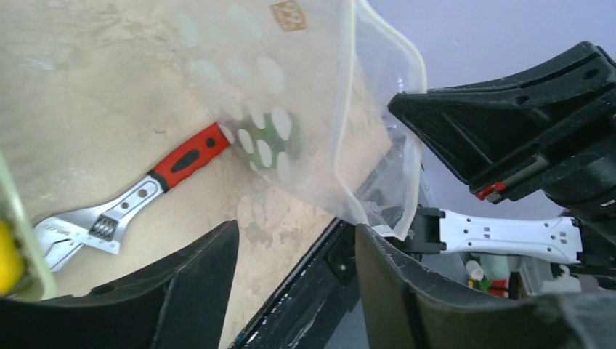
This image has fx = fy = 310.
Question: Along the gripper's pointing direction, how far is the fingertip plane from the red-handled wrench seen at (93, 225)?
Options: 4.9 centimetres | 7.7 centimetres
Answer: 7.7 centimetres

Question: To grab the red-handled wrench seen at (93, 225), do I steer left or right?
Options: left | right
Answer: left

